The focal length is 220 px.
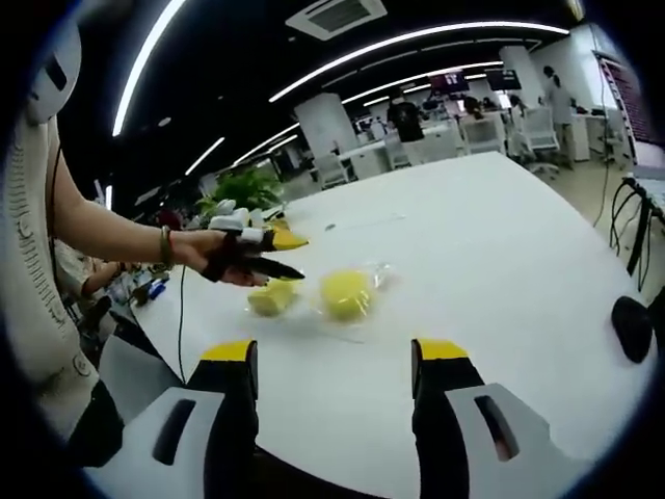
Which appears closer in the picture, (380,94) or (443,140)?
(443,140)

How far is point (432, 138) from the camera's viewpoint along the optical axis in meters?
2.54

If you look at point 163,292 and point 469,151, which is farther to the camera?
point 469,151

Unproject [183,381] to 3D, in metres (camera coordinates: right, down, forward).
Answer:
(-0.305, 0.274, 0.302)

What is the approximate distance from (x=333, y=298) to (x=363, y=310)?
1.97 inches

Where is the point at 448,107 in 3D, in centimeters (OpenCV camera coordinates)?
(173.7, -210.1, 251.6)

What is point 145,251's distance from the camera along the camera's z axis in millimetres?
246

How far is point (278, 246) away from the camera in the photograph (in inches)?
12.26

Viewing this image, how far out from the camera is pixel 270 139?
5.09m

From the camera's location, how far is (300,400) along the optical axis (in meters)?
0.22

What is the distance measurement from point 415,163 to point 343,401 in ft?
9.80

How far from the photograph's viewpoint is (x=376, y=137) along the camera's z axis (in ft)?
16.98

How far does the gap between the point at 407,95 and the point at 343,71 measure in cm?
178.7

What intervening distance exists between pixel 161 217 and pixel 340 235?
5768mm

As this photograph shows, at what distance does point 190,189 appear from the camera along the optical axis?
481.4 centimetres

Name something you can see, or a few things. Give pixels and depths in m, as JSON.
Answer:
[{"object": "potted plant", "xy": [244, 192], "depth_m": 0.865}, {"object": "white table", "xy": [488, 239], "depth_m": 0.334}, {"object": "square block", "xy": [270, 299], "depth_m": 0.394}]

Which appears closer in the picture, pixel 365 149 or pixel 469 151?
pixel 469 151

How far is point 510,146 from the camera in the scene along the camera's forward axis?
6.959 ft
